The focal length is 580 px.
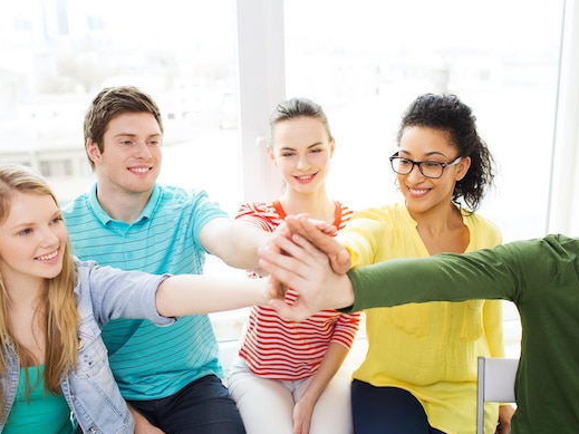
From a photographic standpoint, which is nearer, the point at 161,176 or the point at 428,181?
the point at 428,181

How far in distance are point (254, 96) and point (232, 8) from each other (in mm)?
324

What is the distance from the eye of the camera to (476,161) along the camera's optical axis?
1.75 m

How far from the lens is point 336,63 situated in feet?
7.50

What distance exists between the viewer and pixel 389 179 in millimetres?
2464

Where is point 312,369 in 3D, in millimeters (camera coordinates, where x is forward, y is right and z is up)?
(1820, 74, -481)

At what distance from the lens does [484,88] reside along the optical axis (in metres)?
2.47

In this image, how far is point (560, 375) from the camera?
52.3 inches

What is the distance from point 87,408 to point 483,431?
40.5 inches

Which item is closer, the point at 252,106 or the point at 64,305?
the point at 64,305

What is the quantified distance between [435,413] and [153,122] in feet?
3.81

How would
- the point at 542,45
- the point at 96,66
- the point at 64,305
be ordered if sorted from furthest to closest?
the point at 542,45 → the point at 96,66 → the point at 64,305

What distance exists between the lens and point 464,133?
1650 mm

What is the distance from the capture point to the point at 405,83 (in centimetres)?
237

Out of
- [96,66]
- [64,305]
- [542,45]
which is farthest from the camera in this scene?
[542,45]

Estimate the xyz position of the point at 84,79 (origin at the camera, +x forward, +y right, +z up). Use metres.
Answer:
(2.10, -0.73, 0.49)

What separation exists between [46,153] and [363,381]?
4.53 ft

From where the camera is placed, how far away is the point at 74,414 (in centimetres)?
148

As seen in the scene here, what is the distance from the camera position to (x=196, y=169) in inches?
90.1

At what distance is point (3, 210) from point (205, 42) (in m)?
1.05

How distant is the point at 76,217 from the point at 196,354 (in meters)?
0.55

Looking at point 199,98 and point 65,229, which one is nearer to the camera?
point 65,229

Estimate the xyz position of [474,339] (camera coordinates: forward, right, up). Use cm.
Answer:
(165, 53, -35)
